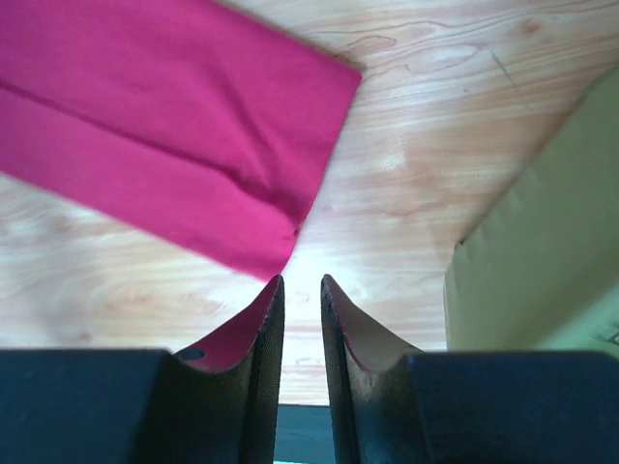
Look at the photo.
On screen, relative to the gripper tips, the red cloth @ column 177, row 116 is higher.
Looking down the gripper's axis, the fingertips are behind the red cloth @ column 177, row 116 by 18.2 centimeters.
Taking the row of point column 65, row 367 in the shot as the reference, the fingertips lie above it.
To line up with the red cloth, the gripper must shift left.
